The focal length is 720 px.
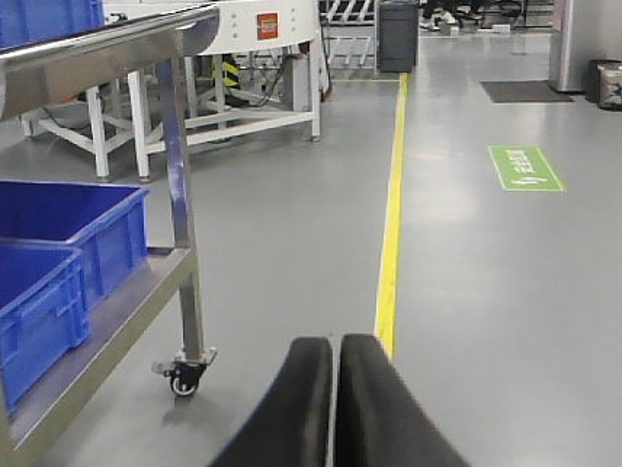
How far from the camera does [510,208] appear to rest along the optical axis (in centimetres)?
291.3

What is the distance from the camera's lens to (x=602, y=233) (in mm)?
2628

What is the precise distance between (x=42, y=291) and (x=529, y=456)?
1.02 metres

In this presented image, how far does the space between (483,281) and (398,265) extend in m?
0.29

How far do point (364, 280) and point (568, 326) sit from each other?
648 mm

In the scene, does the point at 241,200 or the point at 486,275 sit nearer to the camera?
the point at 486,275

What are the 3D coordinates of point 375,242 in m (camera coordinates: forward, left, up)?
(2.627, -0.237, -0.032)

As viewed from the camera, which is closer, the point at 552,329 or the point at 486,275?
the point at 552,329

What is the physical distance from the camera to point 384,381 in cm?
10.0

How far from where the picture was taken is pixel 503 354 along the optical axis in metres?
1.88

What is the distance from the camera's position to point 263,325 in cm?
207.5

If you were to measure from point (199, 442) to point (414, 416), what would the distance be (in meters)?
1.58

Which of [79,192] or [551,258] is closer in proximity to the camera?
[79,192]

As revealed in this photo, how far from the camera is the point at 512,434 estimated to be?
5.183 ft

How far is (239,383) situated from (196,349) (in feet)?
0.46

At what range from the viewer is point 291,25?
11.613 ft

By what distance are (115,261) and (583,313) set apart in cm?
133.0

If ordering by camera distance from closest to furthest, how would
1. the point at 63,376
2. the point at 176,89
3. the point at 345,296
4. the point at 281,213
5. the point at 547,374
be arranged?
the point at 63,376
the point at 176,89
the point at 547,374
the point at 345,296
the point at 281,213

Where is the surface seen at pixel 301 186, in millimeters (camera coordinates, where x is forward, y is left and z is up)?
(3293, 43, 214)

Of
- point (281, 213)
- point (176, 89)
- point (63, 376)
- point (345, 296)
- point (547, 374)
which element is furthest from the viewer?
point (281, 213)

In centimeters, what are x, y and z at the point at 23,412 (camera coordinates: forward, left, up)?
(110.4, 42.6, -26.6)

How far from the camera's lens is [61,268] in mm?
1234

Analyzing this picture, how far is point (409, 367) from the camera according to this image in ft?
6.04
